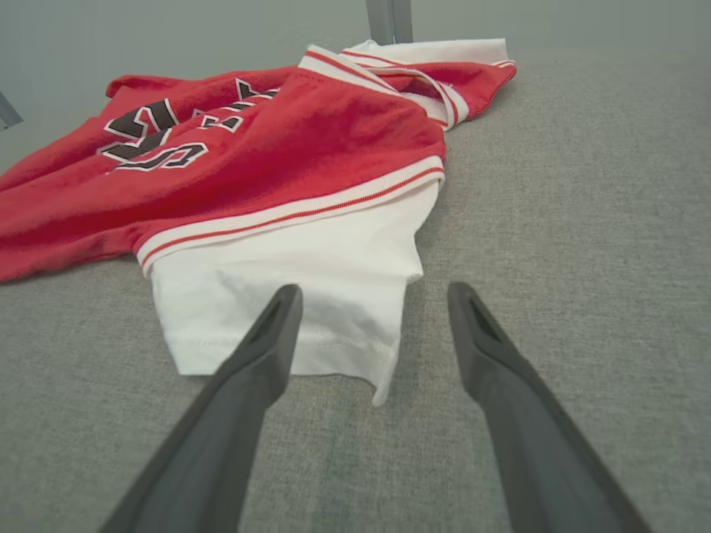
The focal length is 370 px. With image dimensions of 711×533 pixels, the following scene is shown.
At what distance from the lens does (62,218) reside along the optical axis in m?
0.206

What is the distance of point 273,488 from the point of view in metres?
0.120

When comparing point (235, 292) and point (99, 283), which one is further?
point (99, 283)

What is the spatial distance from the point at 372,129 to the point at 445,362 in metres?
0.127

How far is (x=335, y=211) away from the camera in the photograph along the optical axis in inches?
7.16

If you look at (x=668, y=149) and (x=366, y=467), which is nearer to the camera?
(x=366, y=467)

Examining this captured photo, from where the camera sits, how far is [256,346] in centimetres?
8.6

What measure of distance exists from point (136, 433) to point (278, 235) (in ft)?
0.332

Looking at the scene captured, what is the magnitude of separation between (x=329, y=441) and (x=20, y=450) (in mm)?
131

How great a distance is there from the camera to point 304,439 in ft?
0.420

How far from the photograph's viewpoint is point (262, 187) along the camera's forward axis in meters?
0.204

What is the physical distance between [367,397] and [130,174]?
0.632 feet

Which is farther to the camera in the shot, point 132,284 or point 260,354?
point 132,284

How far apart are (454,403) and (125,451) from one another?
0.408ft

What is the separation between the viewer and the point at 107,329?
17.6cm

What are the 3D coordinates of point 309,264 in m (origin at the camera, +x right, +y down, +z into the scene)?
(-0.020, -0.001, 0.157)

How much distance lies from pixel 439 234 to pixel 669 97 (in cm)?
19.0

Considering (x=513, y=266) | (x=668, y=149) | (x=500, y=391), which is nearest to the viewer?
(x=500, y=391)

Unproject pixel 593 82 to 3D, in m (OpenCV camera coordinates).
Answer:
(0.166, -0.128, 0.245)

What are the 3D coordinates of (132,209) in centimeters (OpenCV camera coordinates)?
(-12.3, -3.2, 20.1)

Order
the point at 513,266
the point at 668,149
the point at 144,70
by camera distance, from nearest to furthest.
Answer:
the point at 513,266, the point at 668,149, the point at 144,70

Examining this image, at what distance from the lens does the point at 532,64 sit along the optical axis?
0.280 meters

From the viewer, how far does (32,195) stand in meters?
0.228
